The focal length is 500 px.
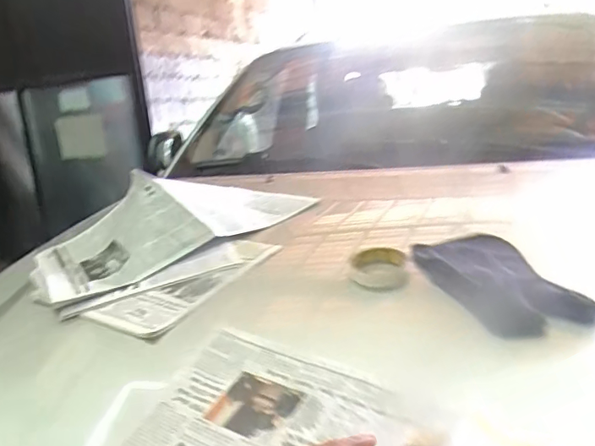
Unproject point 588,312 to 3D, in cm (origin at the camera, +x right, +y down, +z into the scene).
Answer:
(32.2, 9.9, 55.6)

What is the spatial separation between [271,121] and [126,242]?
1.943 m

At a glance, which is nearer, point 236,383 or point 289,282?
point 236,383

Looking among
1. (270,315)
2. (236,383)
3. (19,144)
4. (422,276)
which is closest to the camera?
(236,383)

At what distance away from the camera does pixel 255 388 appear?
0.532 meters

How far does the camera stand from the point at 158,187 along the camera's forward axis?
0.955 metres

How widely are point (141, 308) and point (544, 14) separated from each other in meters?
1.886

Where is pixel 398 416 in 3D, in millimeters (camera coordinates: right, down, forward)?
(94, 180, 469)

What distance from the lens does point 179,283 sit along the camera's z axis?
760mm

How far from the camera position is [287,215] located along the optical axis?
0.978 metres

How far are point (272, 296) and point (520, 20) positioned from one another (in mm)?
1496

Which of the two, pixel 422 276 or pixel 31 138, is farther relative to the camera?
pixel 31 138

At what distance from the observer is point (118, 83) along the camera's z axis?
2.292 meters

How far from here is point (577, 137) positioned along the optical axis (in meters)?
2.051

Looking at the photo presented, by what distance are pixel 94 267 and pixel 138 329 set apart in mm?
248

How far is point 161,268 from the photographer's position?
0.805 meters

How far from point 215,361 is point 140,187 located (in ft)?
1.645

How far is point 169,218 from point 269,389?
45.1 cm

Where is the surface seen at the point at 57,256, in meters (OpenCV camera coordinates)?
(-0.447, 0.062, 0.937)

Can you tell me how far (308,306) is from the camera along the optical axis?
130.9cm

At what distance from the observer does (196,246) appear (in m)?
0.846

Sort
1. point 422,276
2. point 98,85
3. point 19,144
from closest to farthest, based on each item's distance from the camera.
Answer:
point 422,276
point 98,85
point 19,144

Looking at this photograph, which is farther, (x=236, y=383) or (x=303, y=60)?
(x=303, y=60)
